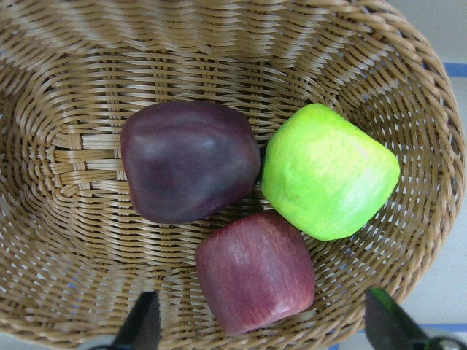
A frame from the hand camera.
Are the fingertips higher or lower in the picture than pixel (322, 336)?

higher

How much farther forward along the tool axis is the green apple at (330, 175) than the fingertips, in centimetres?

3.7 centimetres

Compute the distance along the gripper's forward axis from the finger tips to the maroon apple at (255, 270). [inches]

1.7 inches

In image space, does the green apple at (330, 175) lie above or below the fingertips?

above

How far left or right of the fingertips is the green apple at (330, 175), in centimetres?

right 4.2 centimetres

